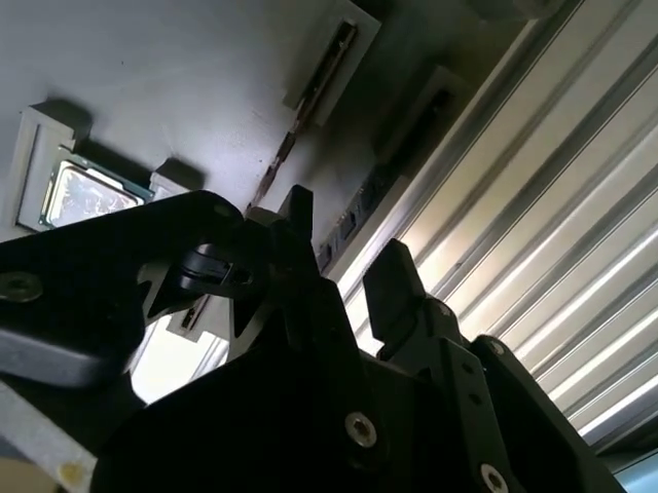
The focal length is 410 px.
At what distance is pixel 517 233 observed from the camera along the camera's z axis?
0.600 feet

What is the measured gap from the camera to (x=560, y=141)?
0.163 m

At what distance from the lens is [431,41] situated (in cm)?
13.9

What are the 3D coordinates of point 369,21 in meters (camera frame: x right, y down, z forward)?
(0.012, -0.066, 0.119)

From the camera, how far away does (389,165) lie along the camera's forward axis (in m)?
0.142

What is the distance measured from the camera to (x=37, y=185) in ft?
0.513

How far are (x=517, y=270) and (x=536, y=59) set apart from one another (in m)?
0.093

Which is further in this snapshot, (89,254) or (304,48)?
(304,48)

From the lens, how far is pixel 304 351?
3.17 inches

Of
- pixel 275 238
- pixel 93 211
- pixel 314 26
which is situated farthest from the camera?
pixel 93 211

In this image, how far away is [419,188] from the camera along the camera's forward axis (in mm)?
173

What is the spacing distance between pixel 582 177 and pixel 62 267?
0.610 feet

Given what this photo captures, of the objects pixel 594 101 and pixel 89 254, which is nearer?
pixel 89 254

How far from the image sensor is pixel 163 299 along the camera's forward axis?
91mm

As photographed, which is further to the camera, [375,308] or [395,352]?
[375,308]

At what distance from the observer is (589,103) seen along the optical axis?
6.12 inches

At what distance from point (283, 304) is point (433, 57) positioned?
0.105 meters

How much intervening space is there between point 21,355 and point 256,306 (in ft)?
0.171

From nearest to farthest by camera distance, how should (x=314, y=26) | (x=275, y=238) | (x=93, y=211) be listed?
1. (x=275, y=238)
2. (x=314, y=26)
3. (x=93, y=211)

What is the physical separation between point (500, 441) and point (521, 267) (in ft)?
0.444

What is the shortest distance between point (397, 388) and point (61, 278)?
0.066m

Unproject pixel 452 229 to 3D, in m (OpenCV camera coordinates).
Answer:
(0.056, -0.007, 0.183)

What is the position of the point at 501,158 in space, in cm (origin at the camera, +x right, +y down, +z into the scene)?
(7.1, -3.6, 16.6)
